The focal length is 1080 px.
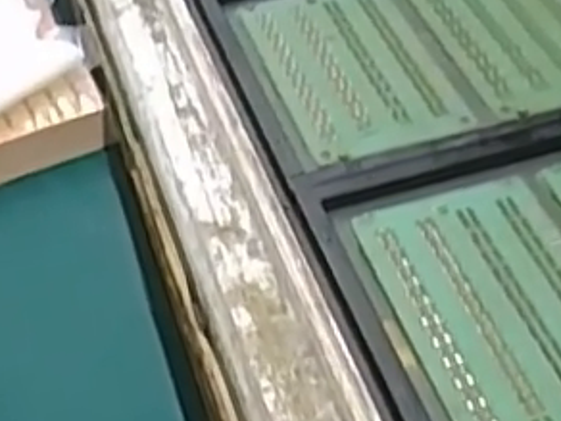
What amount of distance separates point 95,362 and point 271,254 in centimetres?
14.3

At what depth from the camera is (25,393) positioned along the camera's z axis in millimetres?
551

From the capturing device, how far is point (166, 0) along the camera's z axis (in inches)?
24.13

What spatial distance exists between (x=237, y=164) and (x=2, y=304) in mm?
156

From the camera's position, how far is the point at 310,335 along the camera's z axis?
0.435 m

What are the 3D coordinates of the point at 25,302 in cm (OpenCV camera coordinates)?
(-13.5, 4.9, 56.9)

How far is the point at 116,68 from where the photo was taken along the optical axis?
57.9 centimetres

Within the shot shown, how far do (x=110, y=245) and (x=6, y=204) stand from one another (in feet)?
0.211

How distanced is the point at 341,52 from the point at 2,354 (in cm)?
24.0

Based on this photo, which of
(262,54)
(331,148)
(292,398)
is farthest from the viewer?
(262,54)

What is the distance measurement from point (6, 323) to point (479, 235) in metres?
0.249

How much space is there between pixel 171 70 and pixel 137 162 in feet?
0.205

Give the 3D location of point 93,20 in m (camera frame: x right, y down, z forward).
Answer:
(-0.106, -0.107, 0.607)

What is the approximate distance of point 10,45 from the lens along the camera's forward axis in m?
0.617

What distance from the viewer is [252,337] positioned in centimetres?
43.9

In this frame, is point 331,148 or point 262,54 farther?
point 262,54

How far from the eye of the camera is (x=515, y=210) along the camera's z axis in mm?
498

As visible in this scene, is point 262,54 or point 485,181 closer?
point 485,181

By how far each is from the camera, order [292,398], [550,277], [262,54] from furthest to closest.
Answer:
1. [262,54]
2. [550,277]
3. [292,398]

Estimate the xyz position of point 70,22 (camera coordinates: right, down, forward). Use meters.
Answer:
(-0.130, -0.117, 0.665)

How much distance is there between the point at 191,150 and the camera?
20.36 inches

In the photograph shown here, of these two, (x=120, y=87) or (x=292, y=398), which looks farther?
(x=120, y=87)

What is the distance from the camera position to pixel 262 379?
0.425 metres
